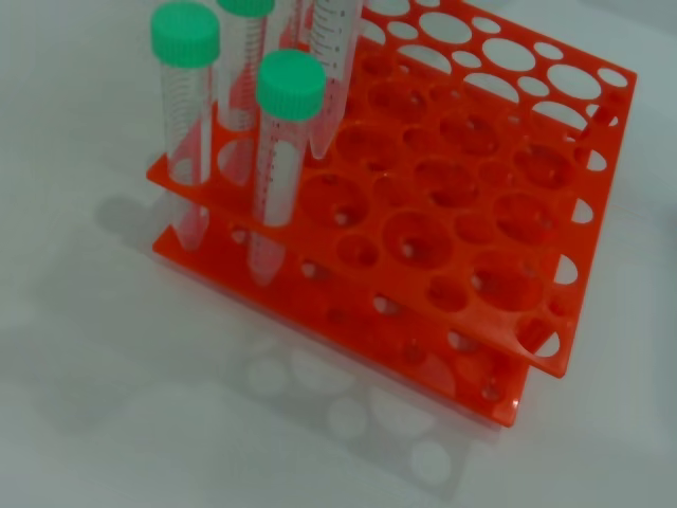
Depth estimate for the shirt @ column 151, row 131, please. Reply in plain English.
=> I can't find the shirt in this picture.
Report the depth value at the rack @ column 498, row 212. Reply in plain English.
=> The rack @ column 498, row 212 sits about 27.3 cm away.
How far away does the spot at pixel column 534, row 403 sit from the point where this was shot? Reply in plain English.
=> 27.7 cm.
